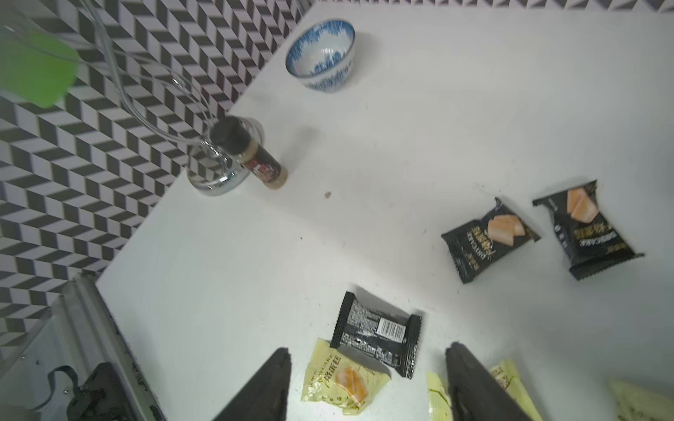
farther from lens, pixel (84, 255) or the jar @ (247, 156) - pixel (84, 255)
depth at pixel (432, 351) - 9.2in
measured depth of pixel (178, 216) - 17.2in
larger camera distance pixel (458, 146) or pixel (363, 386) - pixel (458, 146)
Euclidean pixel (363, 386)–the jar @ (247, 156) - 11.7in
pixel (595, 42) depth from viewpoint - 12.1in
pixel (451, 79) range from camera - 13.9in
